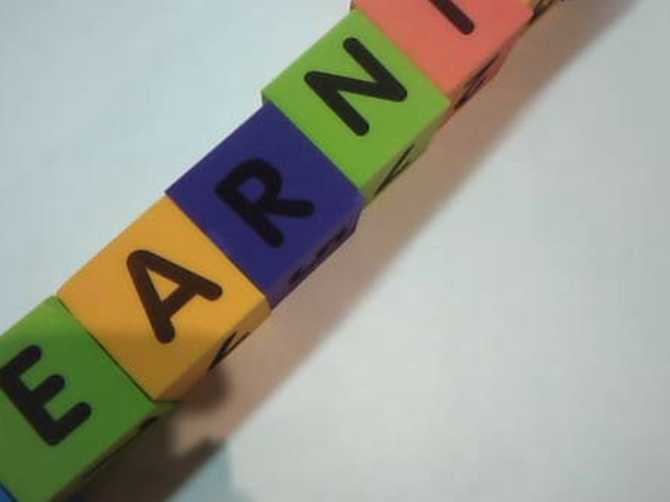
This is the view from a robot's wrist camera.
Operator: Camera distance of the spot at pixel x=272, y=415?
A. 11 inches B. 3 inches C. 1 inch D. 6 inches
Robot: A
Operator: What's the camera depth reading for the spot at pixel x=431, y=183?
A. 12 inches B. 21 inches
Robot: A
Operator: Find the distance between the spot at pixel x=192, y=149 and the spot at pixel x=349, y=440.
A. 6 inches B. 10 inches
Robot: A
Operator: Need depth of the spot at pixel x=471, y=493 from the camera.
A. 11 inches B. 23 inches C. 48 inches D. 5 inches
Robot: A
